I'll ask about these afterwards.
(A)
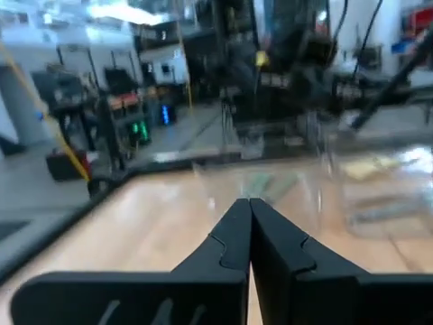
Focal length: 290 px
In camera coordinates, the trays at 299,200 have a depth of 1.6 feet.
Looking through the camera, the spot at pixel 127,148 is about 15.2 feet away.
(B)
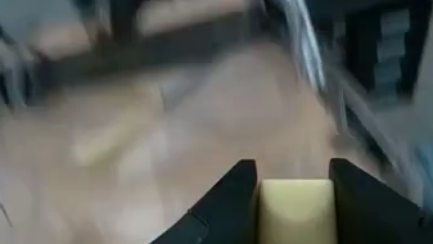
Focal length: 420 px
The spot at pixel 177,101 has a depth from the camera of 1.6 feet.
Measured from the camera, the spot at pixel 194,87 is 1.6 feet away.
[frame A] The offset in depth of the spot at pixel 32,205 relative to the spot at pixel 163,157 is 8.0 feet.
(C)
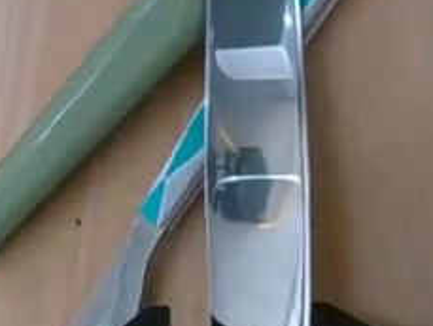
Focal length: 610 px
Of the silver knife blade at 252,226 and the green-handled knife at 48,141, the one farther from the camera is the green-handled knife.
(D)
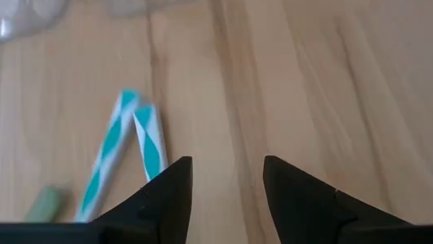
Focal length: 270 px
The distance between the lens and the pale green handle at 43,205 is 0.6 feet.
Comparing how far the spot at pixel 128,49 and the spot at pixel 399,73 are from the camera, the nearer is the spot at pixel 399,73.
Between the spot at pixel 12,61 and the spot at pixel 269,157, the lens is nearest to the spot at pixel 269,157.
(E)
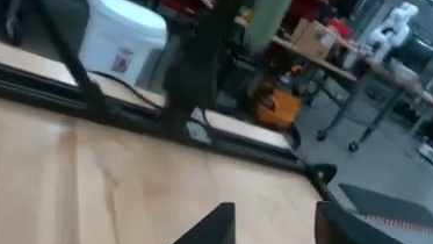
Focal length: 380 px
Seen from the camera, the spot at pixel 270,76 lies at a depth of 11.2 feet.
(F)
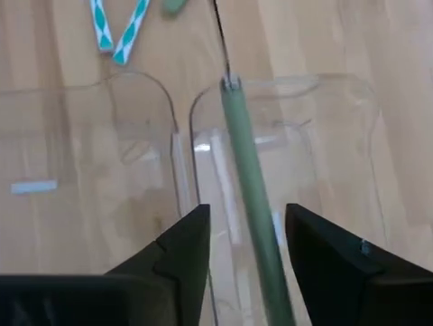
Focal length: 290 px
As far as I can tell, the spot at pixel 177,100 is 1.1 feet from the camera.
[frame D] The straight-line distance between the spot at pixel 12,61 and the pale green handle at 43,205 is 0.4 feet.
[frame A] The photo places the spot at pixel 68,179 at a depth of 12.9 feet.
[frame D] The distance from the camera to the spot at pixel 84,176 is 0.6 feet.
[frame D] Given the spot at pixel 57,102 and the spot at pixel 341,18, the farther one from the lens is the spot at pixel 57,102.
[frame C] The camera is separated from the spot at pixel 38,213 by 0.5 feet.
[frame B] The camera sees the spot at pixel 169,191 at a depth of 1.3 feet.
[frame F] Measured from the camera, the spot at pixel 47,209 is 0.9 feet away.
